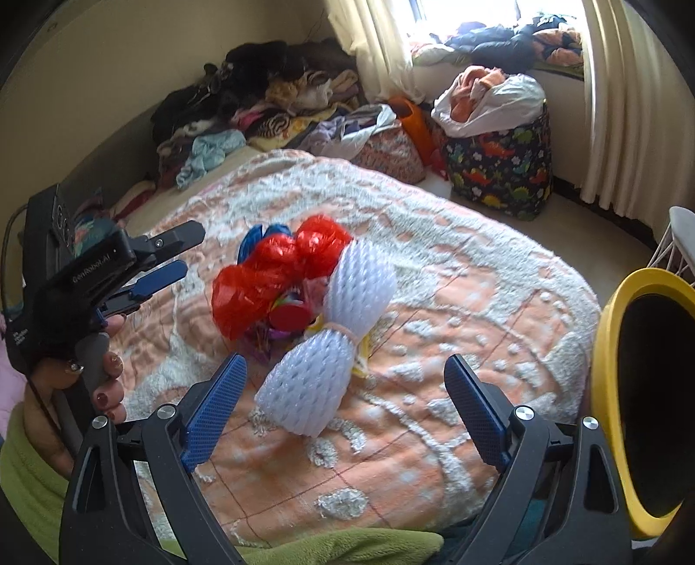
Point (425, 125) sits 1.31 metres from the camera.
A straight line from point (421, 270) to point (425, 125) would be 1.45 metres long.
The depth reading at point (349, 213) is 0.34 metres.
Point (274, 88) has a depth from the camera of 1.21 metres.
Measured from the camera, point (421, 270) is 0.26 metres away.
